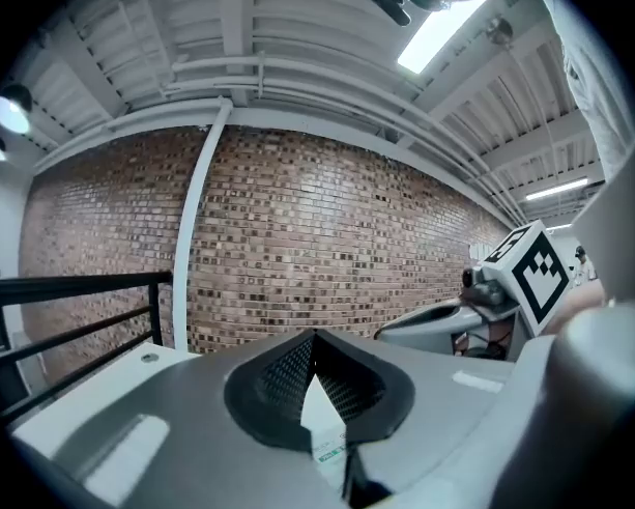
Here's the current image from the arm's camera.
Query: What's the length of the vector from point 349,282 to point 227,317?
[A] 18.5 inches [B] 8.6 inches [C] 39.5 inches [D] 84.5 inches
Result: C
Query: How far away does point 212,181 sit from the point where this was shot?
[A] 92.1 inches [B] 27.9 inches [C] 41.5 inches [D] 61.8 inches
Result: C
Query: What distance is point 287,253 from the camera at?
[A] 177.0 inches [B] 113.1 inches [C] 46.2 inches [D] 72.3 inches
Result: C
Query: From the camera's point of view, which is nearer: point 227,317 or point 349,282?
[A] point 349,282 [B] point 227,317
Result: B
Query: Give the range difference of point 394,273 relative to point 321,319.
[A] 8.1 inches [B] 17.4 inches
Result: A
Query: I'd like the distance from the camera to point 240,317.
[A] 123.3 inches [B] 41.4 inches [C] 71.4 inches [D] 212.7 inches
Result: B
